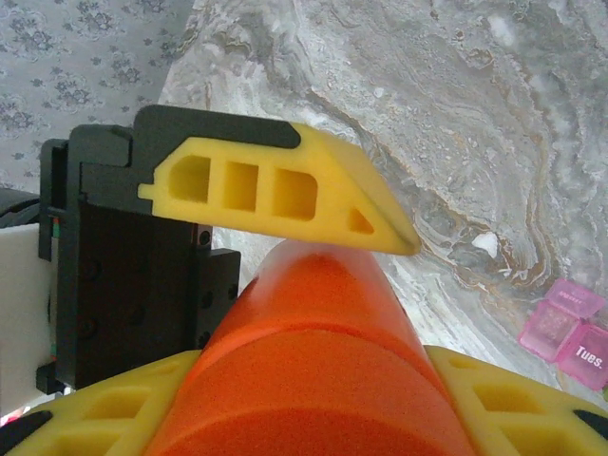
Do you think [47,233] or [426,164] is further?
[426,164]

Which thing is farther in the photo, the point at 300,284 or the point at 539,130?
the point at 539,130

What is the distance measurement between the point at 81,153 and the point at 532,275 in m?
0.315

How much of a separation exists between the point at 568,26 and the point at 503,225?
160mm

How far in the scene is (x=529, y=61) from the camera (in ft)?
0.976

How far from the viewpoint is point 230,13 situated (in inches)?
19.74

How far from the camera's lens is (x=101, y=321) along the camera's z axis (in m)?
0.104

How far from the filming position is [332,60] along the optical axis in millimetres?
406

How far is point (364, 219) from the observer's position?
0.272 feet

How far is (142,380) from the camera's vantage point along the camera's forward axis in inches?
2.94

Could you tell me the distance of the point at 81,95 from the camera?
0.569 m

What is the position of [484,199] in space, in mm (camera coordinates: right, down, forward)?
(153, -24, 314)

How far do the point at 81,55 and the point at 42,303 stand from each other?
57.5 centimetres

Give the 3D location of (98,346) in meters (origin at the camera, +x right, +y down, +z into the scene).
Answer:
(-0.059, 0.033, 0.104)

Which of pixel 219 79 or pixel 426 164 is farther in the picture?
pixel 219 79

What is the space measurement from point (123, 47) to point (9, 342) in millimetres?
604

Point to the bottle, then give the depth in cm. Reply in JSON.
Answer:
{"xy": [313, 381], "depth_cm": 5.3}

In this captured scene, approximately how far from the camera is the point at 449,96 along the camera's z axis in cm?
33.3
